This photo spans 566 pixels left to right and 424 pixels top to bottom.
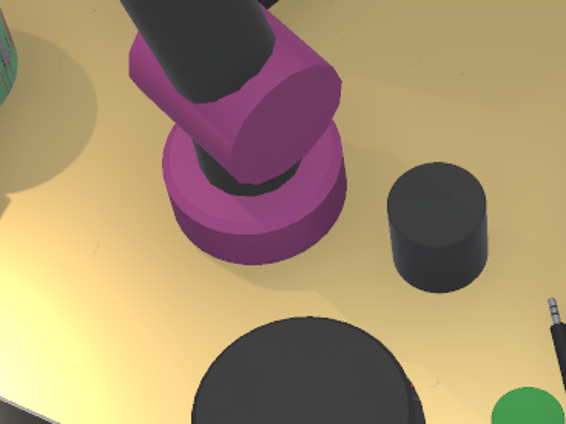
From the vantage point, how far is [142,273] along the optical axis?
0.912 metres

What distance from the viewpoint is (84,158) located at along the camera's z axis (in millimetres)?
948

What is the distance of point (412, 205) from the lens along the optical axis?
86.6 cm

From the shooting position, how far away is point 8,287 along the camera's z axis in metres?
0.916

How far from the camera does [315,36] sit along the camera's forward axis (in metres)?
0.970

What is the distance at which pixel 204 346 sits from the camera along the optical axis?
0.890 metres

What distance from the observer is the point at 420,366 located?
0.874m

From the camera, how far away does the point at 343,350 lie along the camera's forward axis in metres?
0.735

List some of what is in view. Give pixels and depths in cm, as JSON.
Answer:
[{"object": "plug", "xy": [565, 356], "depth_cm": 86.0}]
